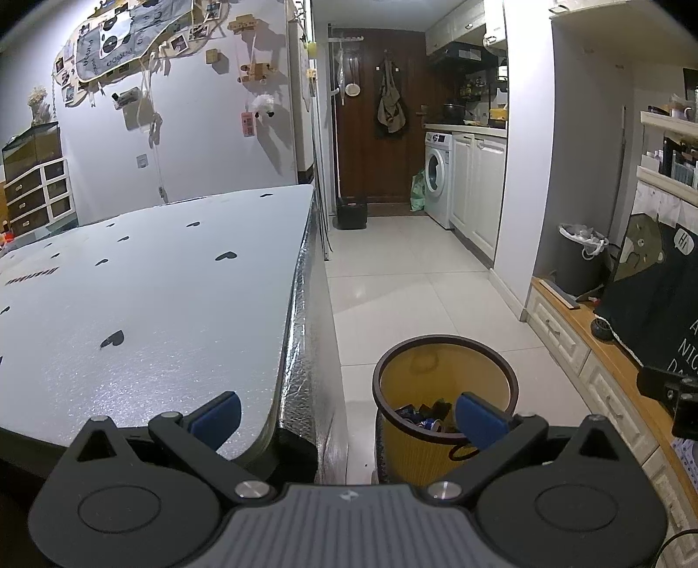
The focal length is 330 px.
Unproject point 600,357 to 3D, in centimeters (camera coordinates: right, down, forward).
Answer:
(91.1, 13.9, 91.5)

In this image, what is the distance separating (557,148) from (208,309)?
1.42 metres

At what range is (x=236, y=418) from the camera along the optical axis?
126mm

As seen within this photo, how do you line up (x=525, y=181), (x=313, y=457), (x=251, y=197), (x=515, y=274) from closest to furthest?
(x=313, y=457) < (x=251, y=197) < (x=525, y=181) < (x=515, y=274)

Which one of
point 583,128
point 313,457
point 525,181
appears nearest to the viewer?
point 313,457

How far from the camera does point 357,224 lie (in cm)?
265.0

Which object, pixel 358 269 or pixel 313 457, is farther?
pixel 358 269

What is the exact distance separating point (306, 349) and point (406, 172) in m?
3.27

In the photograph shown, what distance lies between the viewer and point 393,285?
1.84 metres

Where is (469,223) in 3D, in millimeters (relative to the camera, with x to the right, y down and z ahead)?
(854, -676, 2128)

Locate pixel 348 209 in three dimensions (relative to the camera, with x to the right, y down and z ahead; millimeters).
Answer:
(1, -895, 2587)

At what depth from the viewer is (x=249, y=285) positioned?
0.30 metres

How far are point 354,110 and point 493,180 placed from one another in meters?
1.75

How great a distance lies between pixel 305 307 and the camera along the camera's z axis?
28.5 centimetres

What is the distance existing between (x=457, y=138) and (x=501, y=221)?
2.883ft

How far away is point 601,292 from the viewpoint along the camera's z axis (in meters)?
1.12

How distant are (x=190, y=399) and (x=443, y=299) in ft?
5.38

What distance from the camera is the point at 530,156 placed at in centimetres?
120.1

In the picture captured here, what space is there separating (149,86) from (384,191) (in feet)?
8.55

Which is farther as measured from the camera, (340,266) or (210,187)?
(340,266)

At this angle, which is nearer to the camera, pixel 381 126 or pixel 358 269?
pixel 358 269

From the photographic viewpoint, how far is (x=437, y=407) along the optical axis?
62.6cm

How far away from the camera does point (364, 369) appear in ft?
4.18
